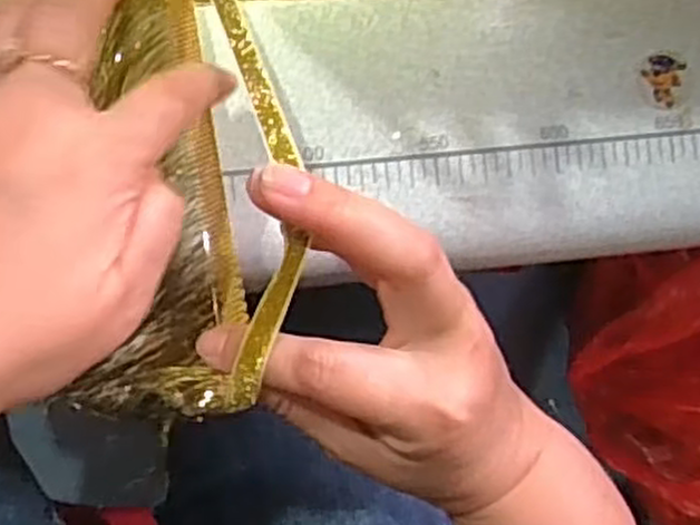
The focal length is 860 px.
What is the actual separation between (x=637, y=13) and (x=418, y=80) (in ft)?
0.322

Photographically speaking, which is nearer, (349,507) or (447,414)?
(447,414)

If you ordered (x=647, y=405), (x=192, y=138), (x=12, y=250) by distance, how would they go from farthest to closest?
(x=647, y=405) → (x=192, y=138) → (x=12, y=250)

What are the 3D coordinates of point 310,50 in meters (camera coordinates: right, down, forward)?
(-0.016, -0.083, 0.333)

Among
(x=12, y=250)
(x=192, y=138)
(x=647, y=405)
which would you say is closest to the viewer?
(x=12, y=250)

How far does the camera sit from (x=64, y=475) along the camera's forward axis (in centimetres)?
102.7

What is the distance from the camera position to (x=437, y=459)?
0.286m

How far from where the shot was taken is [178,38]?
1.025 feet

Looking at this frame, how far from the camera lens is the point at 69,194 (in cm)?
23.5

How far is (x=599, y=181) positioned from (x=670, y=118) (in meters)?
0.041

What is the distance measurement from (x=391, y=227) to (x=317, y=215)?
22mm

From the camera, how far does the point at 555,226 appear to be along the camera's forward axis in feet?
1.176

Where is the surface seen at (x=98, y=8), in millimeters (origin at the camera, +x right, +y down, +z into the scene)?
(-77, -78, 258)

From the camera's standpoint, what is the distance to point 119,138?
244 millimetres

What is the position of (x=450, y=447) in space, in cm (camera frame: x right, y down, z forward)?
(3.2, 5.9, 28.0)

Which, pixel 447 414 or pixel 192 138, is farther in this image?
pixel 192 138

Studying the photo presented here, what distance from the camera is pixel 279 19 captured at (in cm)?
33.0

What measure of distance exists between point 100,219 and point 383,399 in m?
0.102

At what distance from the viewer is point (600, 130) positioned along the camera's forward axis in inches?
14.09

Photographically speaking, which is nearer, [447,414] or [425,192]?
[447,414]

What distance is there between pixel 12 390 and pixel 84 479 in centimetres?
85.0

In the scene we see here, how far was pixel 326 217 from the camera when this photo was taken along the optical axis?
0.247 meters

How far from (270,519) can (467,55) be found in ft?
0.825
